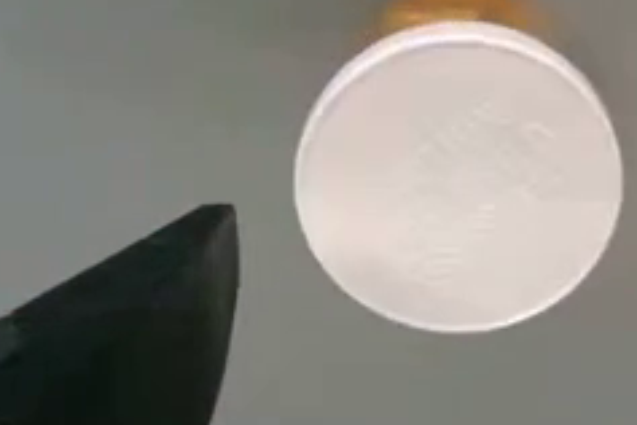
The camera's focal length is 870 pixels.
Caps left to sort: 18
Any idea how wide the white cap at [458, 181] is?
The white cap at [458, 181]: about 43 mm.
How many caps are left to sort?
There are 18 caps left to sort.
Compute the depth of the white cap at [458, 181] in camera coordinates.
The camera is 112 mm from the white cap at [458, 181].
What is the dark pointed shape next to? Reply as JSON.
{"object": "dark pointed shape", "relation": "next to", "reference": "round white disc"}
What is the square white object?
It's round, not square; it looks like a white lid or cap.
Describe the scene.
A round, whitish disc with faint raised markings sits against a plain grey background, with a blurry orange-brown area behind its top edge. A dark, pointed shape, probably a gripper finger, reaches in from the lower left.
